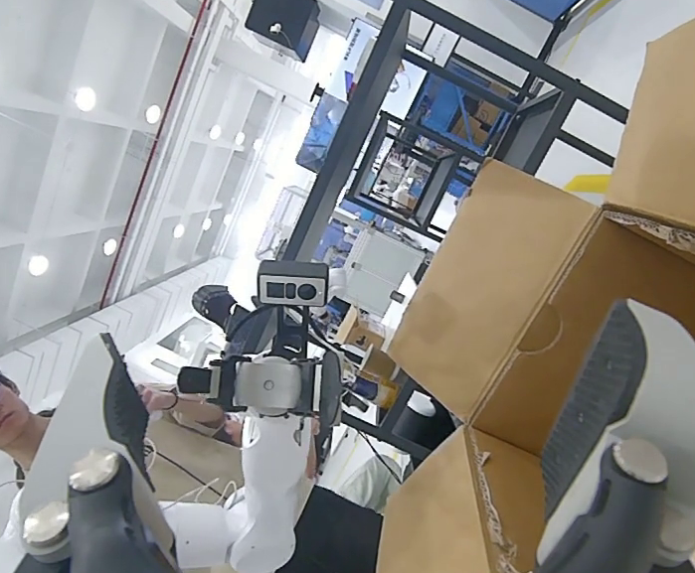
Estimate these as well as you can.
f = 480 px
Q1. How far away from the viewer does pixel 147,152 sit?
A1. 546.7 cm.

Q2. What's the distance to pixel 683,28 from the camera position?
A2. 28.6 cm.

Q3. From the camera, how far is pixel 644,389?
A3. 7.4 cm.

